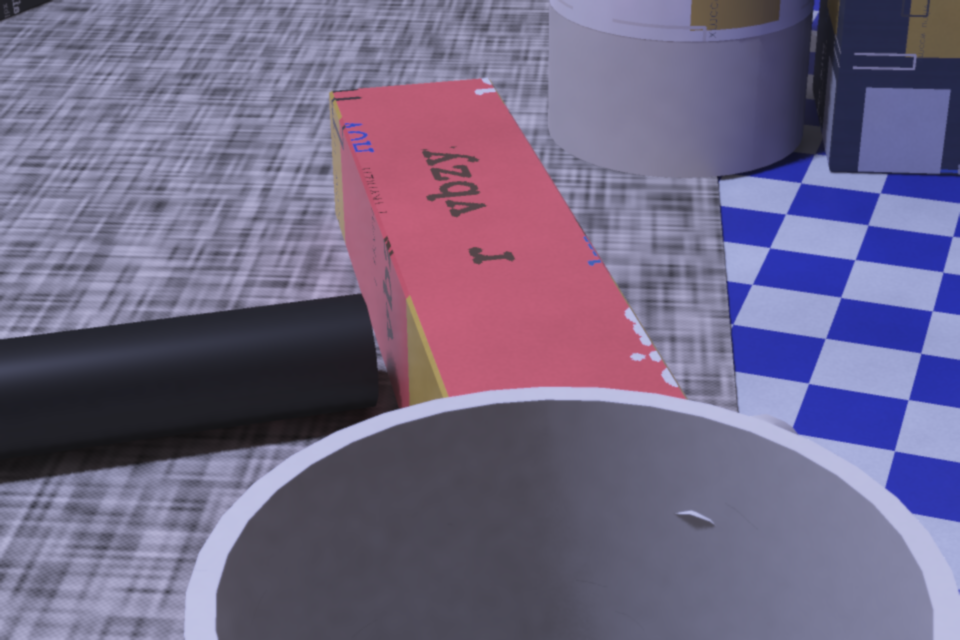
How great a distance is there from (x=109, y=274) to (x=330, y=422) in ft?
0.310

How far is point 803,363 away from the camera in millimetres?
394

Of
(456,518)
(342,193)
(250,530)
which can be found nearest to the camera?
(250,530)

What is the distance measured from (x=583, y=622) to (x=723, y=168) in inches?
11.12

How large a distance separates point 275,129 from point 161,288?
0.347 feet

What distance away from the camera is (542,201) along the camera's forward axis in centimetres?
38.3

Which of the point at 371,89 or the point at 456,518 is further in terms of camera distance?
the point at 371,89

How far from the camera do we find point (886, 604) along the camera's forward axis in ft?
0.605

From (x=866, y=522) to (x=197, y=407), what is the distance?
7.66 inches

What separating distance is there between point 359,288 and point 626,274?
67mm

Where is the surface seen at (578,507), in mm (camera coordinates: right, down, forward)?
(12, 23, 211)

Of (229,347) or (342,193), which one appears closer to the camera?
(229,347)

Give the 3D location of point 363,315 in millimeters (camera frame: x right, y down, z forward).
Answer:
(-24, -1, 361)

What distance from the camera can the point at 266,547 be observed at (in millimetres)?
188

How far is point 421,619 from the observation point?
0.701ft

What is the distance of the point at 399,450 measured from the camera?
0.659 ft

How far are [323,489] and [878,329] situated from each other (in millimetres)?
241

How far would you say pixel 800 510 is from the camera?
0.196m

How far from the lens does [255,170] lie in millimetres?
491

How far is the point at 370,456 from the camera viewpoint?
0.198 metres

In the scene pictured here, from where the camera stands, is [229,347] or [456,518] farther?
[229,347]

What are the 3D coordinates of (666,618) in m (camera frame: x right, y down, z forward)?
(0.023, 0.037, 0.215)

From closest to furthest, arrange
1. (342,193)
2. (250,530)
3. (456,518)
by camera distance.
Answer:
(250,530)
(456,518)
(342,193)
